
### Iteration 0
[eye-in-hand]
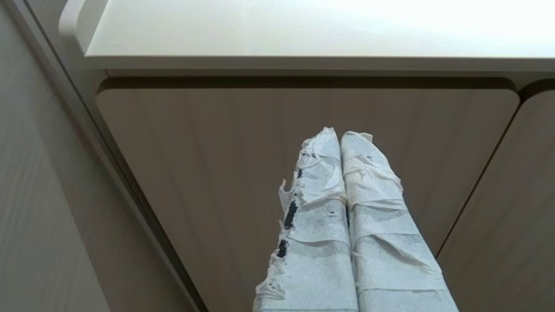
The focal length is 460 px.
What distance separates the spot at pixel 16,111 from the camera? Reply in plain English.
42 cm from the camera.
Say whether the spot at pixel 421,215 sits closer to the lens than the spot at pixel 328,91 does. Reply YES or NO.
NO

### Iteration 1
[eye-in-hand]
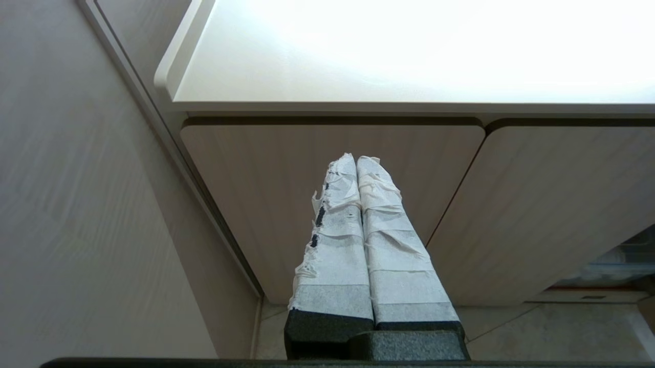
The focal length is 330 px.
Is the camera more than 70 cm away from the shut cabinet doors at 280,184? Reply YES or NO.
NO
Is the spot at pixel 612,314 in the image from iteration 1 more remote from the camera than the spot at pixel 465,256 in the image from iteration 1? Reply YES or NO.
YES
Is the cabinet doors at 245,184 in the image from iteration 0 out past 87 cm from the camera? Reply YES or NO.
NO
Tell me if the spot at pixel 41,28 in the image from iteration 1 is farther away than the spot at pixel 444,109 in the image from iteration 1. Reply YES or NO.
NO
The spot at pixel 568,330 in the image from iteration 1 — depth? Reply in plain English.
It's 110 cm away.
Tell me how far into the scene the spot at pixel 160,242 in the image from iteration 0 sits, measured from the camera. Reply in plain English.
77 cm or so.
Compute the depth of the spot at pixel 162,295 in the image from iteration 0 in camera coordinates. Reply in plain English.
The camera is 82 cm from the spot at pixel 162,295 in the image from iteration 0.
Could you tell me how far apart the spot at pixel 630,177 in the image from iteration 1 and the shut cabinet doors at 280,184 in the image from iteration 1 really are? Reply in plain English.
Somewhere around 55 cm.
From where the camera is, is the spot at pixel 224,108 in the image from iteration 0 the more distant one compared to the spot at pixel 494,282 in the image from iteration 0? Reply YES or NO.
NO
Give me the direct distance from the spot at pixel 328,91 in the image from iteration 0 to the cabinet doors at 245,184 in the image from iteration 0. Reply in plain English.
I get 19 cm.
